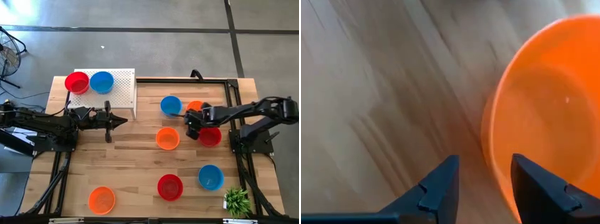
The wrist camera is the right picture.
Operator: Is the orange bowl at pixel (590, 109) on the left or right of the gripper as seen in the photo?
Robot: Right
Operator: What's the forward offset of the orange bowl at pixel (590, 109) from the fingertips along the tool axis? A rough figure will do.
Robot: 6 centimetres
